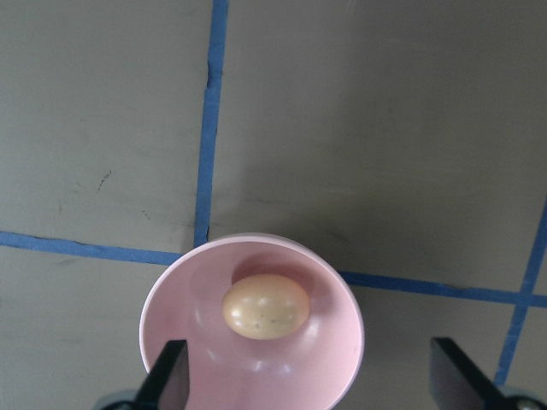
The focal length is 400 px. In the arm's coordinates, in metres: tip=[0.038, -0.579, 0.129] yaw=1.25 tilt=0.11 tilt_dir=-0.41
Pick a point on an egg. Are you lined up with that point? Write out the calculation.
Egg: at (265, 307)
Where the gripper would land: (296, 262)
Gap right in the picture ≈ -0.020 m
Gap up in the picture ≈ -0.026 m
Picture right, in the arm's axes = (cos(yaw), sin(yaw)) = (cos(1.25), sin(1.25)) = (0.315, 0.949)
Picture up, in the arm's axes = (-sin(yaw), cos(yaw)) = (-0.949, 0.315)
Move = gap right × picture right + gap up × picture up = -0.020 × (0.315, 0.949) + (-0.026) × (-0.949, 0.315) = (0.018, -0.027) m
New position = tip + move = (0.038, -0.579) + (0.018, -0.027) = (0.056, -0.606) m
Length of the move = √(0.018² + (-0.027)²) = 0.032 m
Lined up (within 0.02 m)? 0.032 ≥ 0.02, so no
